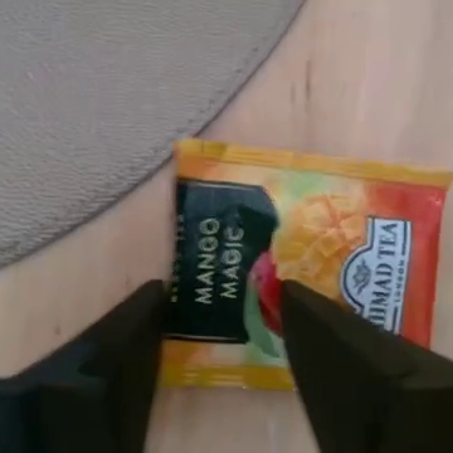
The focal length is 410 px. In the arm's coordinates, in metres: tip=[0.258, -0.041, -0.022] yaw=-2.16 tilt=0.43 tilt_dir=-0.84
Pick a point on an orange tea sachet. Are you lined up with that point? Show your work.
Orange tea sachet: pixel (302, 272)
Going straight down, the gripper lands at: (223, 301)
Gap right in the image ≈ 0.015 m
Gap up in the image ≈ 0.008 m
Image right, in the arm's axes = (cos(yaw), sin(yaw)) = (cos(-2.16), sin(-2.16)) = (-0.556, -0.831)
Image up, in the arm's axes = (-sin(yaw), cos(yaw)) = (0.831, -0.556)
Move = gap right × image right + gap up × image up = 0.015 × (-0.556, -0.831) + 0.008 × (0.831, -0.556) = (-0.002, -0.017) m
Target = tip + move = (0.258, -0.041) + (-0.002, -0.017) = (0.256, -0.058) m
Length of the move = √((-0.002)² + (-0.017)²) = 0.017 m
Lined up (within 0.02 m)? 0.017 < 0.02, so yes
